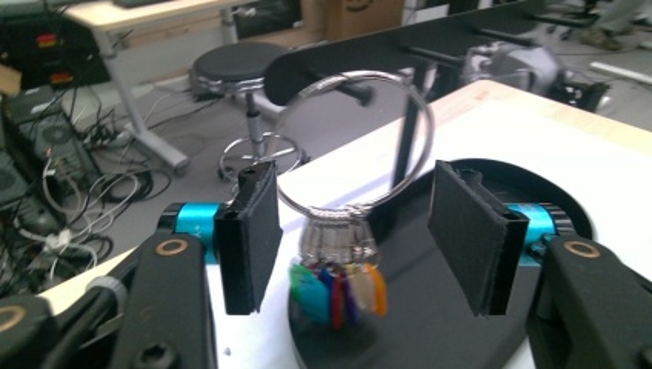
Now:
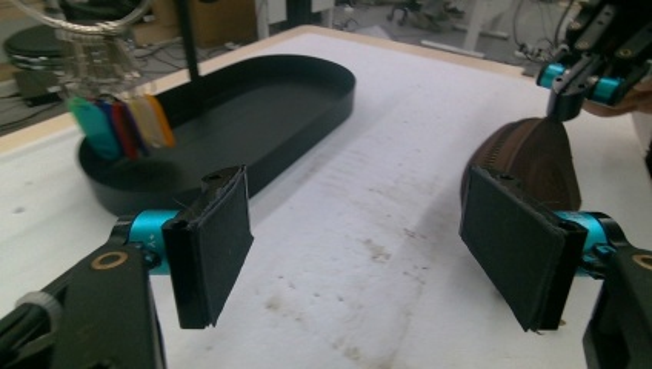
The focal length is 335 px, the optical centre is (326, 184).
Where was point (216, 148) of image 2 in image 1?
[415, 300]
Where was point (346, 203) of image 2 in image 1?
out of view
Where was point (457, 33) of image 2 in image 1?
[643, 52]
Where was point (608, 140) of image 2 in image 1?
out of view
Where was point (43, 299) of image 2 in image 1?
on the gripper
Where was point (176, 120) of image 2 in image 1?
hidden
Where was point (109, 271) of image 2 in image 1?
on the gripper
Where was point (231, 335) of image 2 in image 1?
out of view
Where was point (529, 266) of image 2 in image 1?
on the gripper
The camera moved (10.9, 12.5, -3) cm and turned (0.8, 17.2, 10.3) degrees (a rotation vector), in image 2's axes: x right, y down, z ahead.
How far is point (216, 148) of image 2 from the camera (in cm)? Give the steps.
In image 1: (415, 300)
Lens distortion: small
Corrected for the turn = (415, 300) rotated by (-0.8, -17.2, -10.3) degrees = (332, 292)
Shift in y = 292 - 148 = 144 px
Pixels from centre = 292 - 184 = 108 px
Depth = (focal length * move down - pixels from centre * move ahead) / shift = (335 * 12.5 - 108 * (-3)) / 144 = (4187.5 - (-324)) / 144 = 4511.5 / 144 = 31.3 cm
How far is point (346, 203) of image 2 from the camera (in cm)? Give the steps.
In image 1: out of view, so can't triangulate
Depth by eye ~ 26.0 cm
